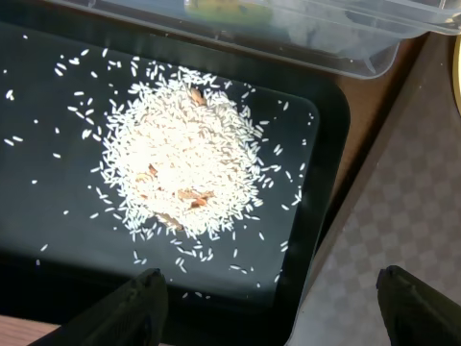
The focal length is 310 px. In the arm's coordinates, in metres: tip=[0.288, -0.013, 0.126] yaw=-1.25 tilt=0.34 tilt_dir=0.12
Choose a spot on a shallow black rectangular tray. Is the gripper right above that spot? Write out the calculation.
Shallow black rectangular tray: at (44, 293)
Where the gripper would land: (256, 196)
Gap right in the image ≈ -0.150 m
Gap up in the image ≈ -0.068 m
Image right, in the arm's axes = (cos(yaw), sin(yaw)) = (cos(-1.25), sin(-1.25)) = (0.315, -0.949)
Image up, in the arm's axes = (-sin(yaw), cos(yaw)) = (0.949, 0.315)
Move = gap right × image right + gap up × image up = -0.150 × (0.315, -0.949) + (-0.068) × (0.949, 0.315) = (-0.112, 0.121) m
Target = tip + move = (0.288, -0.013) + (-0.112, 0.121) = (0.176, 0.108) m
Length of the move = √((-0.112)² + 0.121²) = 0.165 m
Lined up (within 0.02 m)? 0.165 ≥ 0.02, so no
